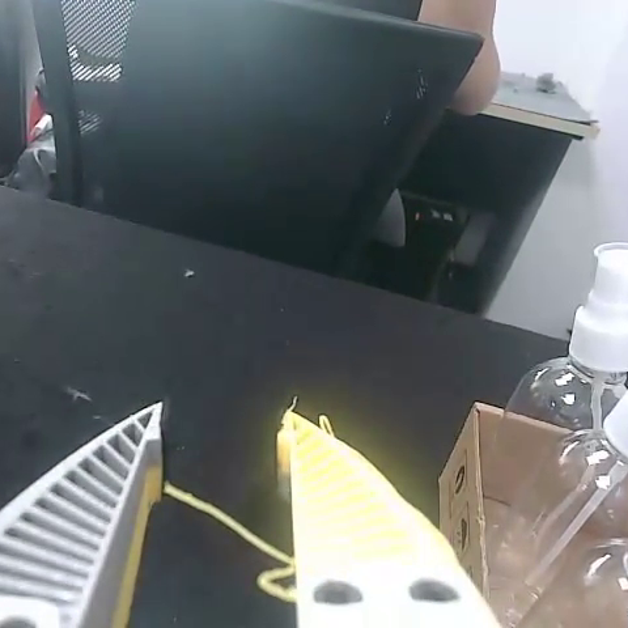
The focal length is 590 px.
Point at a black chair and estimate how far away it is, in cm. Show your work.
Pixel: (258, 118)
Opposite edges: (45, 71), (413, 156)
Apparent span = sqrt((413 - 45)^2 + (156 - 71)^2) = 378 px
Actual span: about 49.0 cm
Depth = focal length * actual span / apparent span = 590 * 49.0 / 378 = 76.5 cm
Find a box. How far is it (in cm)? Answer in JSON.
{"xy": [470, 478], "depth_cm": 25.5}
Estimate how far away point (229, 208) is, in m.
0.81
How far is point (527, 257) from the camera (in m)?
1.75
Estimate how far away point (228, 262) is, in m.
0.47
